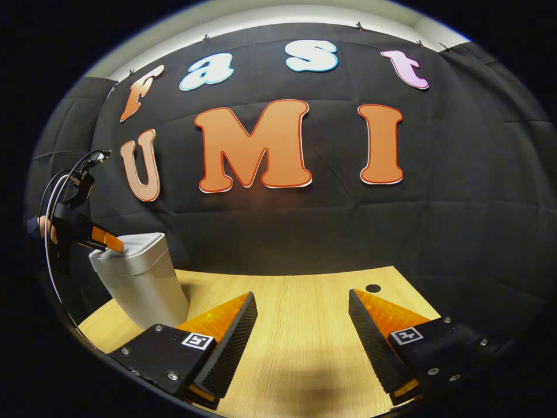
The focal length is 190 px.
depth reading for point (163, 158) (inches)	22
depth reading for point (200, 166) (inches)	22
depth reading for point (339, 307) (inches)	18
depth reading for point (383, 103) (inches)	18
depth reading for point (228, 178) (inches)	22
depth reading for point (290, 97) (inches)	19
